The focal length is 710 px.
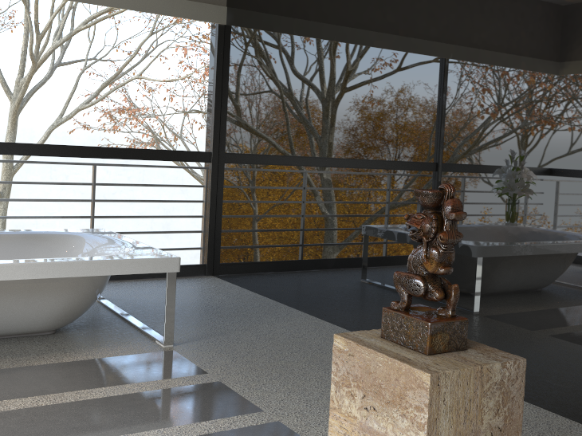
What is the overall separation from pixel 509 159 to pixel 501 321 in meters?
0.80

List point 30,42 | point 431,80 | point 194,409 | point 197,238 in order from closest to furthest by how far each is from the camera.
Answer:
point 194,409
point 431,80
point 197,238
point 30,42

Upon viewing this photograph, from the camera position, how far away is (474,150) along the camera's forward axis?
367 cm

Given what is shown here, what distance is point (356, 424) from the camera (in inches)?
64.6

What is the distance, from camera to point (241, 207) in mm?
5770

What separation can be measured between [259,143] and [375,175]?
144cm

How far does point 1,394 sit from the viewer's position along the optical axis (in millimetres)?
3095

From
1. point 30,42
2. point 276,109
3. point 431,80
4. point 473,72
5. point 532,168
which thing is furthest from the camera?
point 30,42

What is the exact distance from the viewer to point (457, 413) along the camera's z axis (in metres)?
1.50

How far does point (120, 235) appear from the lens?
470cm

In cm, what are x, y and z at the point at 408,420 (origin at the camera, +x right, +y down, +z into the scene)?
(24, 42, 150)

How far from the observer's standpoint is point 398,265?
13.7ft

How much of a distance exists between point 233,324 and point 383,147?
147cm

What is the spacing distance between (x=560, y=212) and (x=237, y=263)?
3.08 metres

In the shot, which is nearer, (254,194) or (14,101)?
(254,194)

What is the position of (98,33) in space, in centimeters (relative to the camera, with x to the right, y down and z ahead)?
(-204, -196, 734)

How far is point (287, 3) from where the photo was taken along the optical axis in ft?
16.9

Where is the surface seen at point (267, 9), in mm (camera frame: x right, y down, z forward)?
(-182, -1618, 5401)

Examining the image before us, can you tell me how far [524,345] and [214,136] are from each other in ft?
11.3

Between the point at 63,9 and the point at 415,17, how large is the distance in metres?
16.7

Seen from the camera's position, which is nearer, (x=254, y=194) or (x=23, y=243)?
(x=23, y=243)

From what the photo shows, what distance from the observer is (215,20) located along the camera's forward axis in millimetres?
5921
